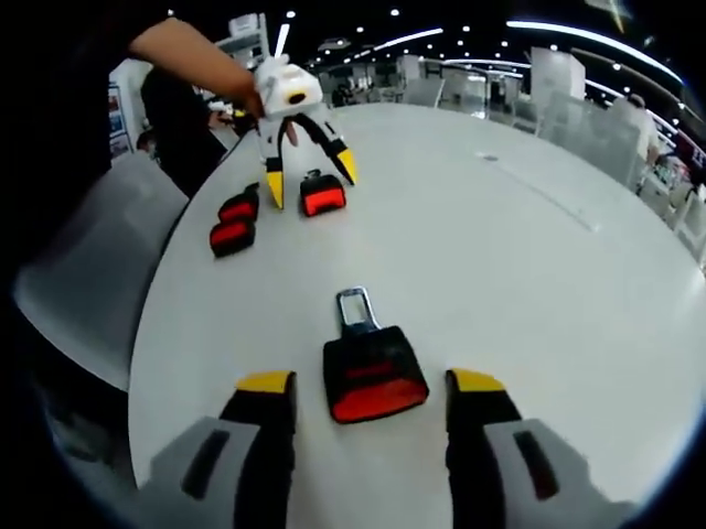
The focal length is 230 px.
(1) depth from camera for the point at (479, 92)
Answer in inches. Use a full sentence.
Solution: Along the camera's viewing axis, the point at (479, 92) is 150.9in out.
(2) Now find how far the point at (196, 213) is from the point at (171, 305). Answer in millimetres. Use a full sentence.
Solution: The real-world distance between the point at (171, 305) and the point at (196, 213) is approximately 234mm.
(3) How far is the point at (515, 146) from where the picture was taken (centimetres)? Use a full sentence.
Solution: The point at (515, 146) has a depth from the camera of 47.7cm.
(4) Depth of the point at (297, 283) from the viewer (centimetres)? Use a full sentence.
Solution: Measured from the camera, the point at (297, 283) is 19.1cm away.
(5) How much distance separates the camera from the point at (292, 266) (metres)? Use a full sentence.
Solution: The distance from the camera to the point at (292, 266) is 0.207m.
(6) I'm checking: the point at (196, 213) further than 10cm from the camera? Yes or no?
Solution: Yes
